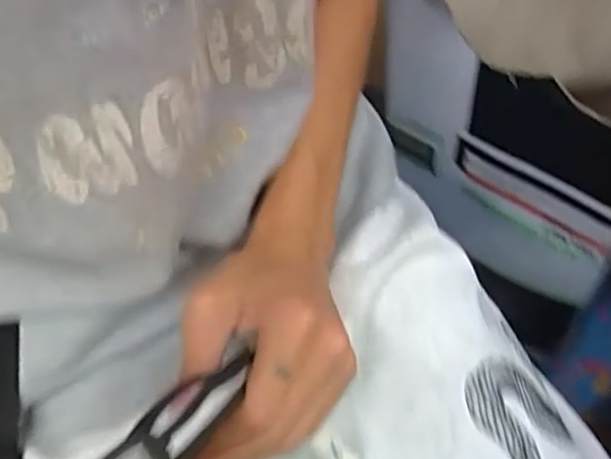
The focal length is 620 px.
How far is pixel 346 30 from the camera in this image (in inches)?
15.52

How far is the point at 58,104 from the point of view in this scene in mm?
282

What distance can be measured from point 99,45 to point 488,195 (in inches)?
17.40

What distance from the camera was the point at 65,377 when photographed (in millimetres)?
372

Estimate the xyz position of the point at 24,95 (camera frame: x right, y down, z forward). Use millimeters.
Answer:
(-112, -54, 276)

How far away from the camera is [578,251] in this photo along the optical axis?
0.554 meters

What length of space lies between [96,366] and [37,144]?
14.3 centimetres

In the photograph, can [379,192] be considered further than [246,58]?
Yes

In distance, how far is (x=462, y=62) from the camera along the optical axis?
533mm

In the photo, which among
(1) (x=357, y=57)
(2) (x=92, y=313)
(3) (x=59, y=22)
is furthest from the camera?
(1) (x=357, y=57)

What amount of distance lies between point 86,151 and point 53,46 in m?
0.047

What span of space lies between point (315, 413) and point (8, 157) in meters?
0.175

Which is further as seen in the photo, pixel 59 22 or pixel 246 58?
pixel 246 58

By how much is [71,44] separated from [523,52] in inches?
20.37

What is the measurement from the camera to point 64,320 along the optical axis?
1.177ft

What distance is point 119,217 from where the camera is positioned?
0.316 metres

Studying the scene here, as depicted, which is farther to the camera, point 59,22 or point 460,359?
point 460,359

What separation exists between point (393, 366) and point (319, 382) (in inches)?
4.28

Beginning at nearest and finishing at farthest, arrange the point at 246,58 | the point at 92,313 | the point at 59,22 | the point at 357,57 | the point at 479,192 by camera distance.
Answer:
the point at 59,22, the point at 246,58, the point at 92,313, the point at 357,57, the point at 479,192

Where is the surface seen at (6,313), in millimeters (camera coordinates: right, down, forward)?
(-156, 46, 352)

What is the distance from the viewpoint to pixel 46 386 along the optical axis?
37.1cm

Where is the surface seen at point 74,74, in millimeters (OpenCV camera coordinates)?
(-92, -62, 274)

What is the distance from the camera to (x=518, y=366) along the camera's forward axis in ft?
1.263
